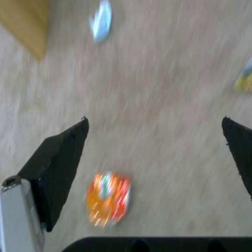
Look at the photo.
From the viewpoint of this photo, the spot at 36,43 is 648 millimetres away.
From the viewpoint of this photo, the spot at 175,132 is 351 millimetres away.
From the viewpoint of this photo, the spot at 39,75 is 637 millimetres away.
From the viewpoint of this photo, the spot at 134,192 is 353 millimetres away.
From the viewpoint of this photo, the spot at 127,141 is 396 millimetres away.
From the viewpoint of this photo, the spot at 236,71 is 329 millimetres away.
